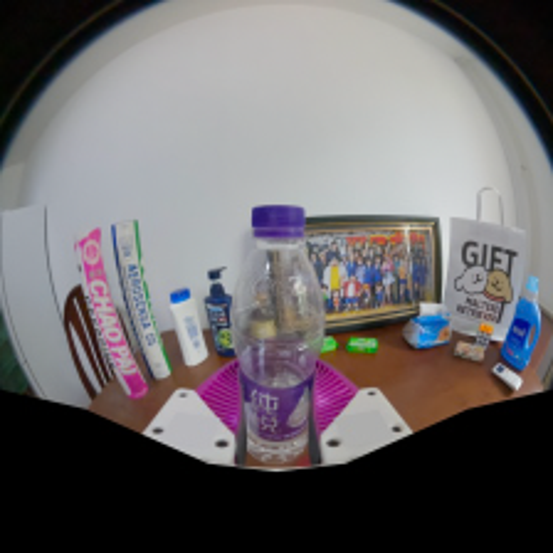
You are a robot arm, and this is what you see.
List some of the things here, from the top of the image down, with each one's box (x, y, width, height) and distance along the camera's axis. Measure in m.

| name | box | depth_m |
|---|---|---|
| framed group photo | [306, 215, 136, 116] | 0.610 |
| pink shuttlecock tube | [77, 227, 71, 170] | 0.291 |
| blue bottle | [205, 267, 30, 89] | 0.504 |
| white bottle | [170, 289, 37, 76] | 0.493 |
| blue tissue pack | [402, 314, 50, 34] | 0.449 |
| green small package | [321, 336, 17, 17] | 0.539 |
| green small package | [346, 338, 32, 15] | 0.515 |

